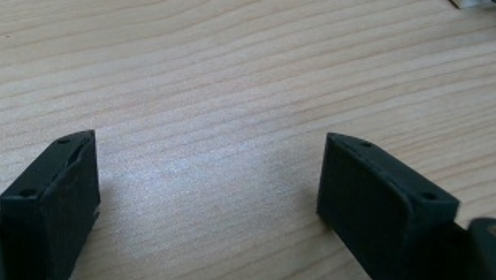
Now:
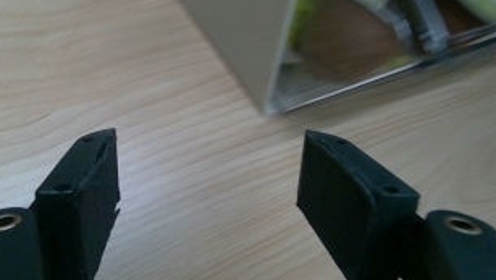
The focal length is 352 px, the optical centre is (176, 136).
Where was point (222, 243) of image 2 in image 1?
[406, 157]
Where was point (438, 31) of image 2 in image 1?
out of view
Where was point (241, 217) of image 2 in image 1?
[432, 129]
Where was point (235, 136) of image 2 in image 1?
[416, 32]
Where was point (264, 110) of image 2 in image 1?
[459, 1]
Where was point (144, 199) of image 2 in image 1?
[298, 94]
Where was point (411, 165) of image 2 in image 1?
out of view
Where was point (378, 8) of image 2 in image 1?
out of view
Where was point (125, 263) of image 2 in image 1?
[276, 164]
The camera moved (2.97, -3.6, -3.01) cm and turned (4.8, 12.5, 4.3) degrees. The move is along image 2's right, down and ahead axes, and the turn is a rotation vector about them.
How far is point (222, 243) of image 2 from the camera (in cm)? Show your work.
In image 1: (406, 157)
Lens distortion: small
Corrected for the turn = (406, 157) rotated by (-4.8, -12.5, -4.3) degrees = (312, 170)
Shift in x = 312 − 222 = 90 px
Pixels from centre = 312 − 176 = 136 px
Depth = (focal length × move right − pixels from centre × move ahead) ÷ shift = (352 × 2.97 − 136 × (-3.01)) ÷ 90 = (1045.44 − (-409.36)) ÷ 90 = 1454.8 ÷ 90 = 16.2 cm
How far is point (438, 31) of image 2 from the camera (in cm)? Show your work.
In image 1: out of view, so can't triangulate
Depth by eye ≈ 12.4 cm
